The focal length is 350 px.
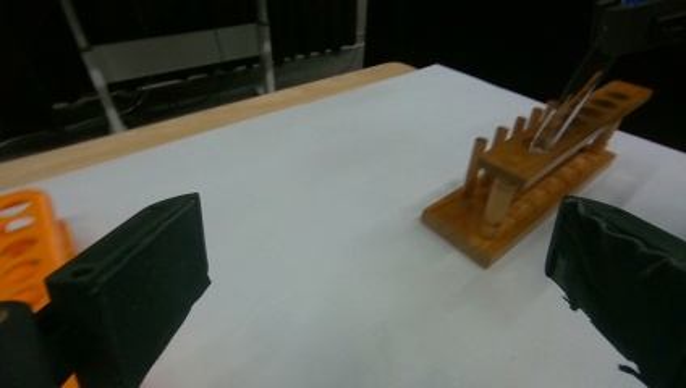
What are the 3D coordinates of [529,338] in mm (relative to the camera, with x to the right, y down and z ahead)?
(120, 93, 225)

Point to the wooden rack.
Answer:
(525,189)

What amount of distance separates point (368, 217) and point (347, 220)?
1.9cm

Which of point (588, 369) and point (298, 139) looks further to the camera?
point (298, 139)

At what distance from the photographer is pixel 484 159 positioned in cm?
23.2

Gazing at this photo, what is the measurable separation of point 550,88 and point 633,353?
1060 millimetres

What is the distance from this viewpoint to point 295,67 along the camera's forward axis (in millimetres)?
2342

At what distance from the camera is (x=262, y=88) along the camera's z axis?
2012 mm

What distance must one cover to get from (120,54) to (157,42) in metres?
0.157

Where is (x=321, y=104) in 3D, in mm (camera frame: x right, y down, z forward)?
(-31, -125, 484)

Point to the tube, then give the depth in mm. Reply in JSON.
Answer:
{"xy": [567, 104], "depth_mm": 225}

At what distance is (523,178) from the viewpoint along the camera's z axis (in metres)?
0.217

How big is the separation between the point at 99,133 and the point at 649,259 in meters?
1.993

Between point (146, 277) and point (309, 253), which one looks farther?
point (309, 253)

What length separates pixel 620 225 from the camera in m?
0.068

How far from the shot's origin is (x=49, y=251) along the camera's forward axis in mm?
206

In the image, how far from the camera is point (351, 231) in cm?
29.4

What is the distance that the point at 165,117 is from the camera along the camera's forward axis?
174.9 cm

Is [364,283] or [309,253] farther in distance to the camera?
[309,253]
